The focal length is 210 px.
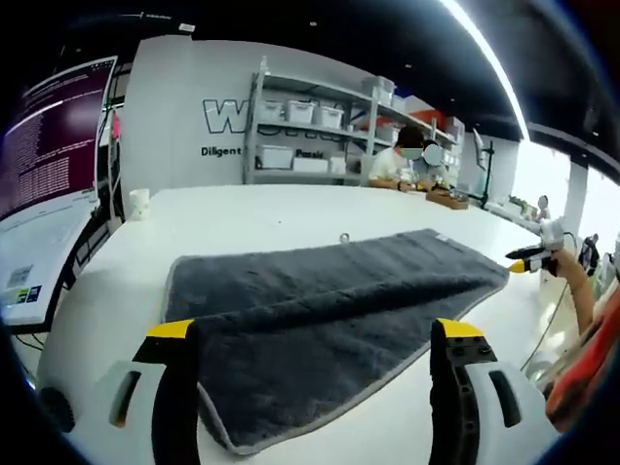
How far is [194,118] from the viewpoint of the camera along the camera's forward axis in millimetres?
1976

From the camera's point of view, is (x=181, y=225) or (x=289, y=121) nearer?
(x=181, y=225)

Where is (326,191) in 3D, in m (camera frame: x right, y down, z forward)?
(0.082, -0.209, 1.039)

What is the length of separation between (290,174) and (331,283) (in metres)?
2.198

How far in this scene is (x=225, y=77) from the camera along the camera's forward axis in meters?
1.933

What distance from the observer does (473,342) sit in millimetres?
64

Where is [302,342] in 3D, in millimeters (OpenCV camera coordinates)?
(-8, 114, 192)

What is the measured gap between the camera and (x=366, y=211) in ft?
2.476

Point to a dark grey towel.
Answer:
[320, 301]

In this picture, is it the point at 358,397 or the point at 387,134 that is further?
the point at 387,134

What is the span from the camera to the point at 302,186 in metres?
1.109

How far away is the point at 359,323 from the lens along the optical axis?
0.739ft

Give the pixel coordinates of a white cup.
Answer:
[140,202]

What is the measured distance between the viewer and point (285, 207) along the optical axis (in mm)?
697

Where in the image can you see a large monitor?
(47, 174)

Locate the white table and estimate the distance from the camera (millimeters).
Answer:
(251, 209), 649 millimeters

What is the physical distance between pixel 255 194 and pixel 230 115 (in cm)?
204.2

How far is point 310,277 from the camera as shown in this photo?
1.016ft

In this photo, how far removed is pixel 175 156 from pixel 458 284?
2.785 metres

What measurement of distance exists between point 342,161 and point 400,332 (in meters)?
2.770

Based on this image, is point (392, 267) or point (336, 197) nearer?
point (392, 267)
